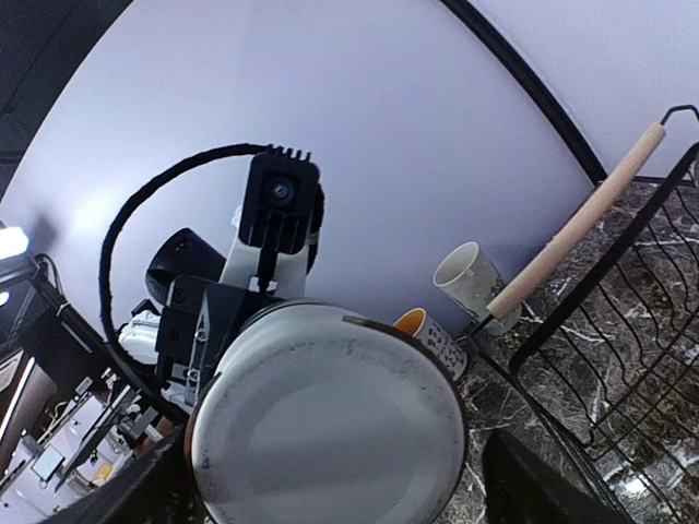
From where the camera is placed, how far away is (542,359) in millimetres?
446

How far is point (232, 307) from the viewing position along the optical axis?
0.170m

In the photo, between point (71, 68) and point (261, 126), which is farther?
point (71, 68)

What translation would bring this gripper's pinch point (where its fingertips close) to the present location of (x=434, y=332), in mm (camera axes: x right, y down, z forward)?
(144, 55, 459)

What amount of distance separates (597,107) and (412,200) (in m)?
0.389

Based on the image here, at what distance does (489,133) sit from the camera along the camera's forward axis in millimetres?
641

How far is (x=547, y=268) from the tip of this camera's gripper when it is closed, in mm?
246

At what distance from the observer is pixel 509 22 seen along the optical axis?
0.524 metres

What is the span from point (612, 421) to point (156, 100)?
0.845 metres

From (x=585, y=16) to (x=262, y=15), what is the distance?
1.784 feet

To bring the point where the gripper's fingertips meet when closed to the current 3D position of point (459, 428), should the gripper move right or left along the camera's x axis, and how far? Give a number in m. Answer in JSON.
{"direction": "right", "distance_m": 0.027}

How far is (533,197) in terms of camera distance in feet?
2.195

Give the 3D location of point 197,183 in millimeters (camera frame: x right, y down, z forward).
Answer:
(-262, -145, 647)

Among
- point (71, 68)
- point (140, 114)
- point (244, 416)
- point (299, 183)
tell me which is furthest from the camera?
point (71, 68)

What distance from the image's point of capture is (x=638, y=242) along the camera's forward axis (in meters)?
0.423

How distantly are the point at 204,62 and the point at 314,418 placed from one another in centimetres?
70.2

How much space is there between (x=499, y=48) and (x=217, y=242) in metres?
0.650

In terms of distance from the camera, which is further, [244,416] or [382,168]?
[382,168]

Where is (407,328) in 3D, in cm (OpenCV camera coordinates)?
(11.1, 10.6, 59.3)

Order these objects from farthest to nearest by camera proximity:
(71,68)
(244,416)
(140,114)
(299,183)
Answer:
(71,68) → (140,114) → (299,183) → (244,416)

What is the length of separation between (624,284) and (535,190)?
31.4cm

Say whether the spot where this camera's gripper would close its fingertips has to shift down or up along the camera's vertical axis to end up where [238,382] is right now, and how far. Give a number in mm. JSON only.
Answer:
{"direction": "up", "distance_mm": 28}

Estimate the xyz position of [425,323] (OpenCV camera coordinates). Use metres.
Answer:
(0.130, 0.092, 0.548)

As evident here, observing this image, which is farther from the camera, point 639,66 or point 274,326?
point 639,66

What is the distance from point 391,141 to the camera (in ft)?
2.101

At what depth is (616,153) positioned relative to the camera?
1.811ft

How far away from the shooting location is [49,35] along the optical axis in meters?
1.948
